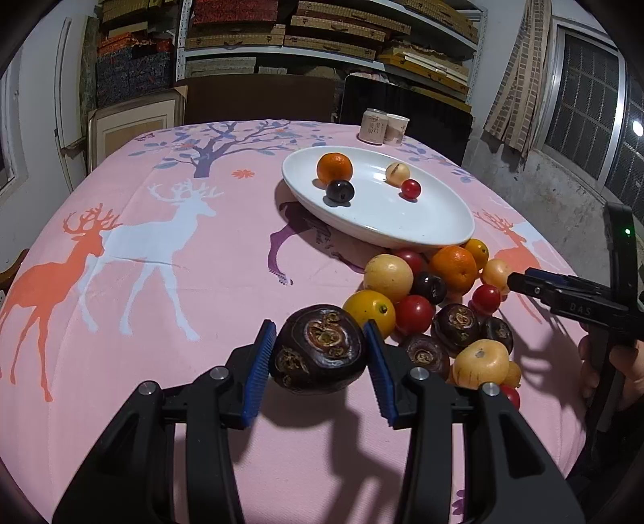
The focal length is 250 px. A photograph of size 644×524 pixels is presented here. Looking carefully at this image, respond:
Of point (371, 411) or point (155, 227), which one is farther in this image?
point (155, 227)

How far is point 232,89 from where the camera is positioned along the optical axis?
102.0 centimetres

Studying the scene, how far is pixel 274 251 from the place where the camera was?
8.71 inches

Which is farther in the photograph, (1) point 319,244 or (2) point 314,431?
(1) point 319,244

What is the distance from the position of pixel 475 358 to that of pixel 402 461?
0.267 ft

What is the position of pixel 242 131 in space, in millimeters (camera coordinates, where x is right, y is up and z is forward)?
(-181, 323, 514)

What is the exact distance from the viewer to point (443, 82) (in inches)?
45.13

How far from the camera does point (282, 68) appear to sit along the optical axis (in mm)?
1062

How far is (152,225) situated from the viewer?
0.215m

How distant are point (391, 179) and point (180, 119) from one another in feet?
4.030

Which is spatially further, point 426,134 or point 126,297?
point 426,134

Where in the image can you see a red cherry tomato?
[411, 189]

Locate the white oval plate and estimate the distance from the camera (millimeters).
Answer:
[422, 229], 276 millimeters

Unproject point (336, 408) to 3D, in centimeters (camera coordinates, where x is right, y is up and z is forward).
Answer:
(1.1, -8.4, 12.8)

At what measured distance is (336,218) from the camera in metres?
0.211

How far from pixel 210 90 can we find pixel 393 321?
4.673 feet

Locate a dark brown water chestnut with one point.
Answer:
(318, 349)

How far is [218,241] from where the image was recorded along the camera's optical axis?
218 mm

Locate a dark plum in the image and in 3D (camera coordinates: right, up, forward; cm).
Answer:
(340, 191), at (2.5, 8.3, 26.7)

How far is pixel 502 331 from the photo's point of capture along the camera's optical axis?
0.161m

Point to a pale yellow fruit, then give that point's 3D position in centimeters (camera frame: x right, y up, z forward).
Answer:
[397, 174], at (12.1, 13.9, 34.6)

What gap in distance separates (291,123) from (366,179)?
37.6cm
